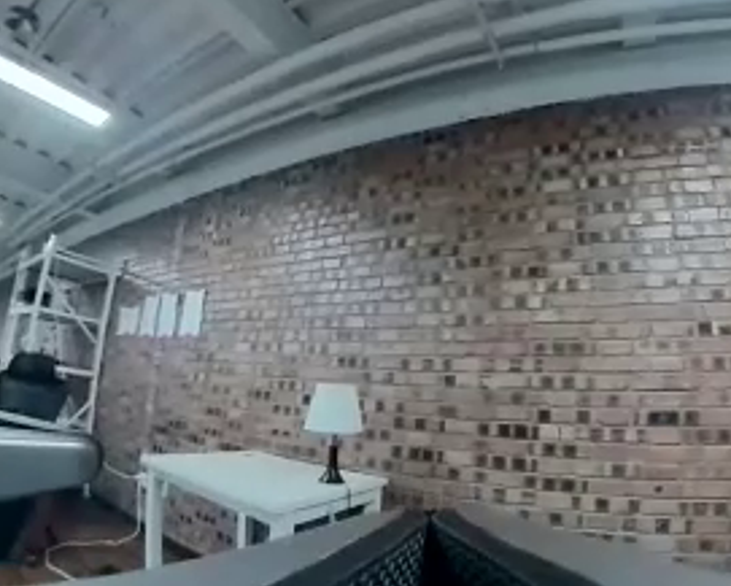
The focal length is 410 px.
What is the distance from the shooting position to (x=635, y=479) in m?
1.08

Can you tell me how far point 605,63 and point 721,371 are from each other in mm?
1414

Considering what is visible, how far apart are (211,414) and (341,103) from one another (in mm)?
1904

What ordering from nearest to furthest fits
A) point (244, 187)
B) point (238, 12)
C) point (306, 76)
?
point (238, 12), point (306, 76), point (244, 187)

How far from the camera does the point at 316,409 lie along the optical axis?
1.44m

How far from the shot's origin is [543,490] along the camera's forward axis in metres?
1.23

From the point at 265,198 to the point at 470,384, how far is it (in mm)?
1674

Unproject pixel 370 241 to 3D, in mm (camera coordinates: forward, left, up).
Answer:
(1922, -23, 244)

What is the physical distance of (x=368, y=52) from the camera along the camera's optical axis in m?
2.03

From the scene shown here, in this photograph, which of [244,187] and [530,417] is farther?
[244,187]

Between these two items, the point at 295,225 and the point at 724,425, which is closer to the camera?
the point at 724,425

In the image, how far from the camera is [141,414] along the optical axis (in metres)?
2.62

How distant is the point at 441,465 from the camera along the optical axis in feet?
4.77

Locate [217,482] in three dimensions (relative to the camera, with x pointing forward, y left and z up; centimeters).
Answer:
(130.3, 52.3, -63.8)

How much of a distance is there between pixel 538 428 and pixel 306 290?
1277mm

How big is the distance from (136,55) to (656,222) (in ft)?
10.14

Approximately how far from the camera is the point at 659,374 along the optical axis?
3.685 ft

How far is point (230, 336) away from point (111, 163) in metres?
1.86

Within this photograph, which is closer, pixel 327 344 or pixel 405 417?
pixel 405 417

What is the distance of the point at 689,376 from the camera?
1.07m

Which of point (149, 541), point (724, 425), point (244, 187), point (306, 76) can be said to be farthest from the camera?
point (244, 187)

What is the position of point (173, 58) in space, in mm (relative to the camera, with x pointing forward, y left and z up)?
(2365, 1263, 1497)

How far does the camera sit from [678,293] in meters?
1.15
